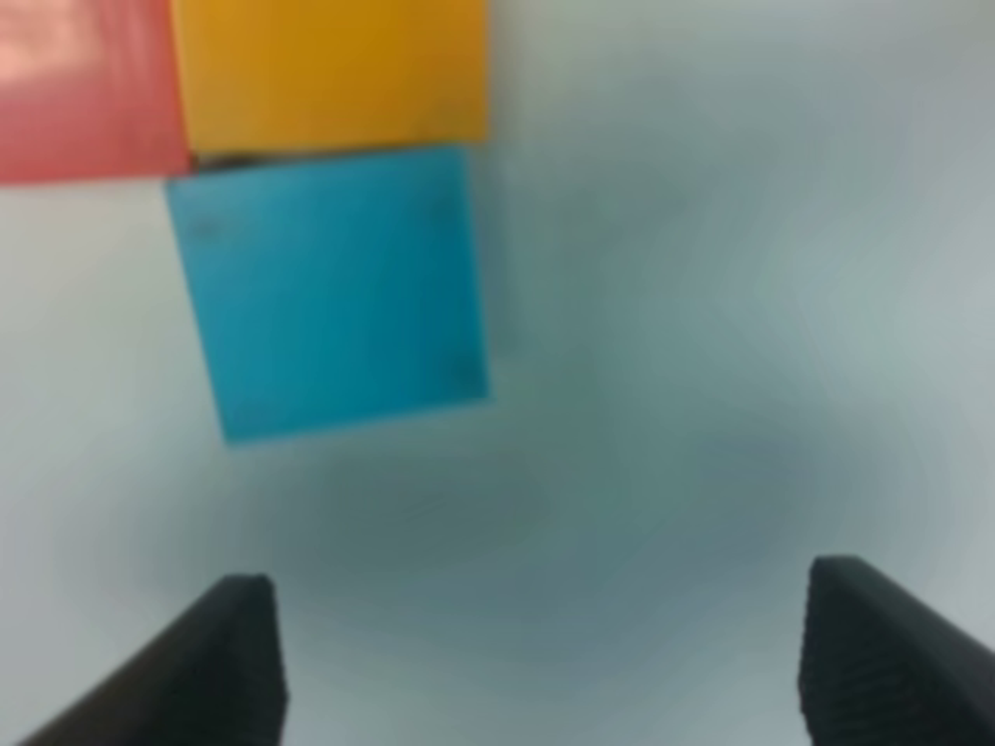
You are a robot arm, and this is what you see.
Comparing the orange block seen at column 282, row 76 with the blue block seen at column 330, row 268, which one lies farther from the fingertips of the gripper?
A) the blue block
B) the orange block

B

in the image, relative to the orange block seen at column 282, row 76, is the red block seen at column 87, row 66 left or right?
A) left
B) right

A

To reach the red block seen at column 87, row 66, which vertical direction in the picture must the blue block seen at column 330, row 268 travel?
A) down
B) up

B

Does moving the gripper forward 1cm result in the fingertips passing the red block seen at column 87, row 66?
A) Yes
B) No

B

